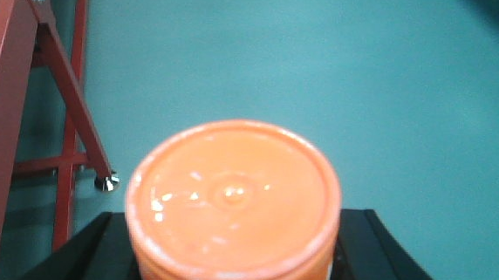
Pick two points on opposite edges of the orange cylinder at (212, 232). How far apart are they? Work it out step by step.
True size ≈ 4.8 cm
Edge pixels: (129, 232), (338, 232)
Size in the image = 338 − 129 = 209 px
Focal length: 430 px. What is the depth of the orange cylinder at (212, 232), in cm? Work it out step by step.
Depth = focal length × true size / size in the image = 430 × 4.8 / 209 = 9.9 cm
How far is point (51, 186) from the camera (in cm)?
135.2
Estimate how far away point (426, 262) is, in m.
1.210
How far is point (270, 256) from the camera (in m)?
0.094
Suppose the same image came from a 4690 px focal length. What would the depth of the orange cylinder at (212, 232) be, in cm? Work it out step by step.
Depth = focal length × true size / size in the image = 4690 × 4.8 / 209 = 107.7 cm
